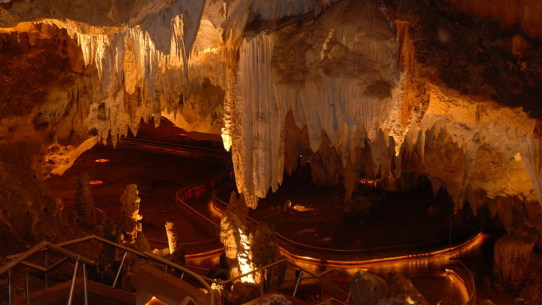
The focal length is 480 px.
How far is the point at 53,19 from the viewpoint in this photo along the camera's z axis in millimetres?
5797

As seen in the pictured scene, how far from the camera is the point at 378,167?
869 centimetres

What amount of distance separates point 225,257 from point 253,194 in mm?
3326

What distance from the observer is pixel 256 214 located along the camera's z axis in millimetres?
14602

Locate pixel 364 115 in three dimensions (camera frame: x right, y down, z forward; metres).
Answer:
(1.15, -0.45, 5.87)

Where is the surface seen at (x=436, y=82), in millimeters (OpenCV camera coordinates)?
(1932, -811, 5605)

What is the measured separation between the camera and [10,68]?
8.30 m

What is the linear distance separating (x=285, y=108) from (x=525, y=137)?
122 inches

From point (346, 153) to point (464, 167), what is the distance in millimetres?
3480

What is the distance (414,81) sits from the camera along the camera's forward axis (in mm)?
5746

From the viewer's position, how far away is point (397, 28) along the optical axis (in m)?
5.62

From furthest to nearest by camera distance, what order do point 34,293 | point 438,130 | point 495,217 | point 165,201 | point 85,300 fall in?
point 165,201 → point 495,217 → point 438,130 → point 34,293 → point 85,300

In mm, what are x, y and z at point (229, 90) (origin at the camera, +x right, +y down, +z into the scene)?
(-568, -857, 6633)

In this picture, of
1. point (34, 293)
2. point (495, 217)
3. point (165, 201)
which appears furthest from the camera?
point (165, 201)

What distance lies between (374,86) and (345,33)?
70cm

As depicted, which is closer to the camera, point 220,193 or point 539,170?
point 539,170

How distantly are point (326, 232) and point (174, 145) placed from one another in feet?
34.7

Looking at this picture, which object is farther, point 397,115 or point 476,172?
point 476,172

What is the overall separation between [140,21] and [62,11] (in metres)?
0.89

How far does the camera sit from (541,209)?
8.97 m

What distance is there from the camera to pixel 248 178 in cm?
654

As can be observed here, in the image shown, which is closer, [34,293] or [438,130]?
[34,293]

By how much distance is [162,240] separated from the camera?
41.9 ft
